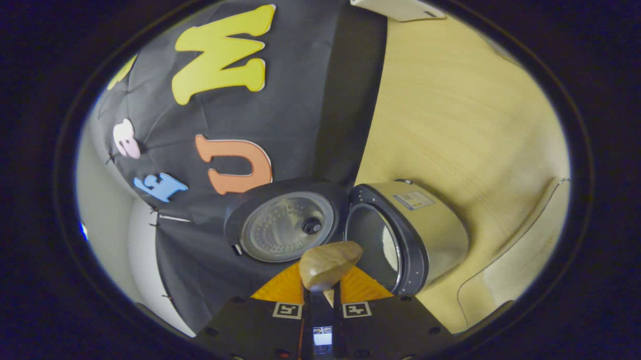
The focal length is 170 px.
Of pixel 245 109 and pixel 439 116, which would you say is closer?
pixel 439 116

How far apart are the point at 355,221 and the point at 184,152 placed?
598 mm

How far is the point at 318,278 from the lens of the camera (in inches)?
3.47

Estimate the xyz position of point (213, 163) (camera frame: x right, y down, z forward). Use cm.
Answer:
(-37.4, -7.8, 51.9)

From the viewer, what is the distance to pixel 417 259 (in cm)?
16.8

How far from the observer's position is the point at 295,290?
0.084 m

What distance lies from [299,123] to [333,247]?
0.471m

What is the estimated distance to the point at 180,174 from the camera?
1.636ft

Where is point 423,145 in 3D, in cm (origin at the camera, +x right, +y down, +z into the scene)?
(22.8, -9.3, 32.5)

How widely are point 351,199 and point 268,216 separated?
166 mm

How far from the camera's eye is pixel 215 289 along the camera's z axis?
0.575m

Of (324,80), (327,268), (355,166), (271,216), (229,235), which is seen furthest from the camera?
(355,166)

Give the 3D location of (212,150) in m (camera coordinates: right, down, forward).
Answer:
(-0.359, -0.124, 0.484)

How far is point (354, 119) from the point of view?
1.746 feet

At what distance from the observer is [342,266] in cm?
9.3

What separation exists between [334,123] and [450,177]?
38.7 centimetres

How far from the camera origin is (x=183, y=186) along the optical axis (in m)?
0.538

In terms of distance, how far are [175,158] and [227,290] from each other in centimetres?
74.9

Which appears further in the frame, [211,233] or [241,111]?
[211,233]

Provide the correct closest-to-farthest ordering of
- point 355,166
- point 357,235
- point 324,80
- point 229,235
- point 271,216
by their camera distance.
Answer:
point 229,235, point 271,216, point 357,235, point 324,80, point 355,166

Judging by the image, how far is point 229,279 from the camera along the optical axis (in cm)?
60.1

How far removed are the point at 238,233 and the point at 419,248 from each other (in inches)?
10.57

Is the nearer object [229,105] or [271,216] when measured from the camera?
[271,216]
